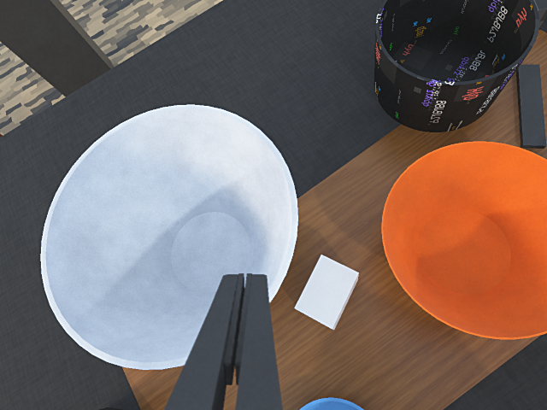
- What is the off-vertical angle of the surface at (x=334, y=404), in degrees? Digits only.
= 42
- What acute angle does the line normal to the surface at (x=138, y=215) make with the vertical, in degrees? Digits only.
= 57
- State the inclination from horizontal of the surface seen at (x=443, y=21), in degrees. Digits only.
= 87
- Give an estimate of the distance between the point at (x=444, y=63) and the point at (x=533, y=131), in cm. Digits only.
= 11
